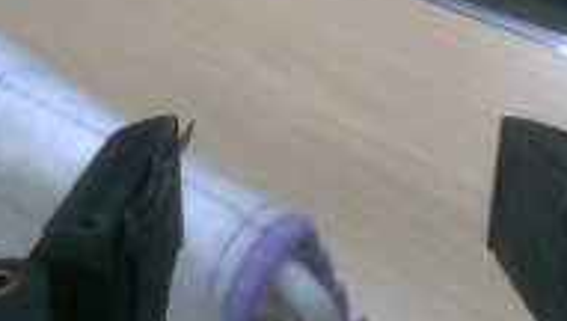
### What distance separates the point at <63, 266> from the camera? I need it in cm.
It's roughly 7.0cm from the lens.

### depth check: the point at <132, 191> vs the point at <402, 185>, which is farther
The more distant is the point at <402, 185>.

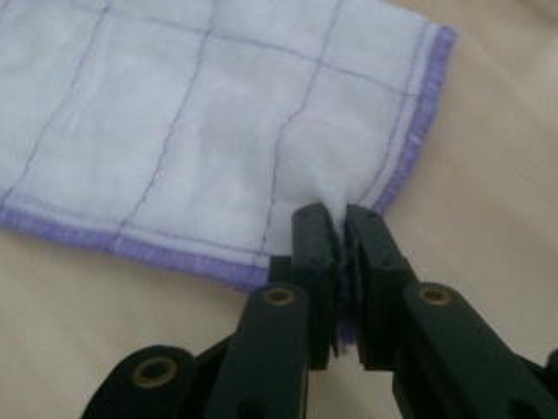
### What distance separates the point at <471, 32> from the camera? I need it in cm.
It's roughly 15.9cm from the lens.

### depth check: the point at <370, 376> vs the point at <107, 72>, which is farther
The more distant is the point at <107, 72>.

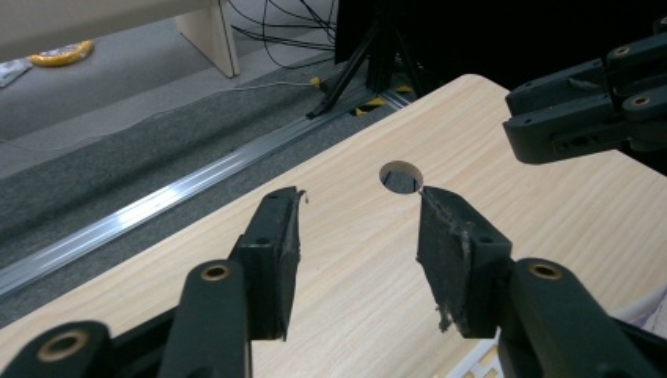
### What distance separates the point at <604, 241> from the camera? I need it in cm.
It's roughly 34.1cm from the lens.

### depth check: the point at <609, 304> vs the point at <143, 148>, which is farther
The more distant is the point at <143, 148>.

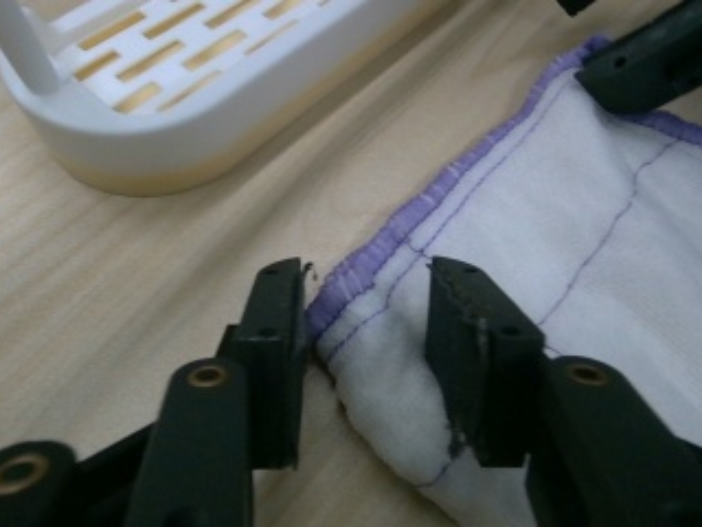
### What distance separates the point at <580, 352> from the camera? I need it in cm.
It's roughly 9.4cm from the lens.

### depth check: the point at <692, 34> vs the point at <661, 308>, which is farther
The more distant is the point at <692, 34>.

